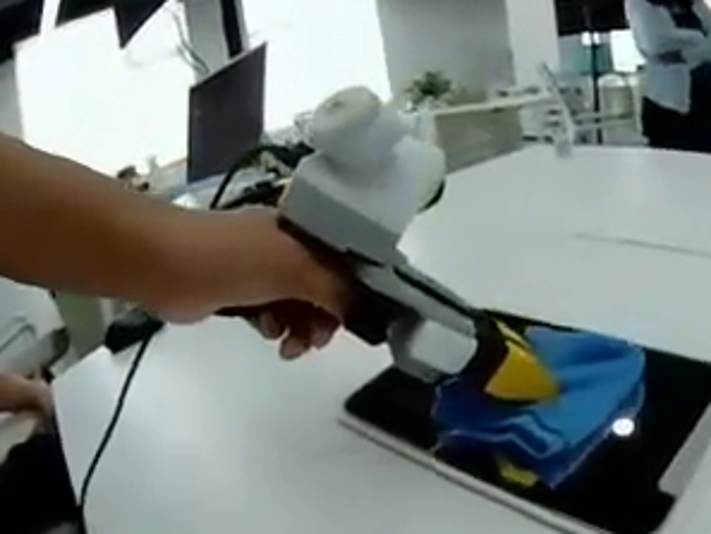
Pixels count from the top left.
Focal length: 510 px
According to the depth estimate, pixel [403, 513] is 0.237 meters from the camera.
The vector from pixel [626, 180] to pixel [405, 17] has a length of 5.443 meters.
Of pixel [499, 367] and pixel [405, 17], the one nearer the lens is pixel [499, 367].
